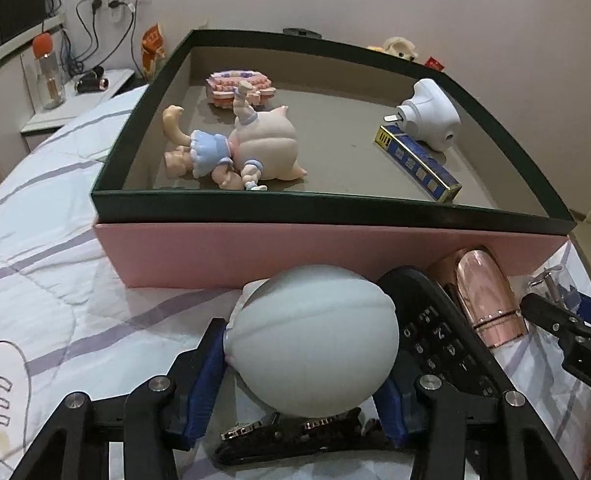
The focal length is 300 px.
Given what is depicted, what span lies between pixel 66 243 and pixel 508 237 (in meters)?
0.245

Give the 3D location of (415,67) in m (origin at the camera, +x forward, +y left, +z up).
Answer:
(0.279, -0.135, 0.195)

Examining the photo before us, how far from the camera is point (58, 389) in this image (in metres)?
0.087

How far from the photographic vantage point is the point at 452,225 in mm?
123

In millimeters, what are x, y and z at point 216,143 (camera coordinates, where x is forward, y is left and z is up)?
(156, 43, 53)

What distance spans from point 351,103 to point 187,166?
19.8cm

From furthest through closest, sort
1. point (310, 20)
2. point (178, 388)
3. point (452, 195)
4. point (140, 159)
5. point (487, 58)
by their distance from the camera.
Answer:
point (487, 58), point (310, 20), point (452, 195), point (140, 159), point (178, 388)

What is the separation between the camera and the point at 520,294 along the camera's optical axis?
0.171 m

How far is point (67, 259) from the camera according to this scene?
0.412 ft

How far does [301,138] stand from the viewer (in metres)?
0.221

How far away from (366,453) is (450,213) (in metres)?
0.109

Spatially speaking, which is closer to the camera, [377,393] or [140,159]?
[377,393]

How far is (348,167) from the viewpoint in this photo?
209 mm

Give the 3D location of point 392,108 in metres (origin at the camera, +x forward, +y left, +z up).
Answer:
(0.296, -0.106, 0.145)

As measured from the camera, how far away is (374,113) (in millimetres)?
277

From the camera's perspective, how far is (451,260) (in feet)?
0.445

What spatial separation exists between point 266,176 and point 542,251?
0.646ft

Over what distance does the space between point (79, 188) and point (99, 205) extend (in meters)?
0.097

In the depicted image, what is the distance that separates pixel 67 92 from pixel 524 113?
2042 mm

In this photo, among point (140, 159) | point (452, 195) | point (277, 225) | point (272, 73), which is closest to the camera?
point (277, 225)

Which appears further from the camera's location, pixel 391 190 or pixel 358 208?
pixel 391 190

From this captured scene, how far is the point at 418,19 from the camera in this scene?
2.753 feet

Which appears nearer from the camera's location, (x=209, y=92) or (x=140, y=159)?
(x=140, y=159)
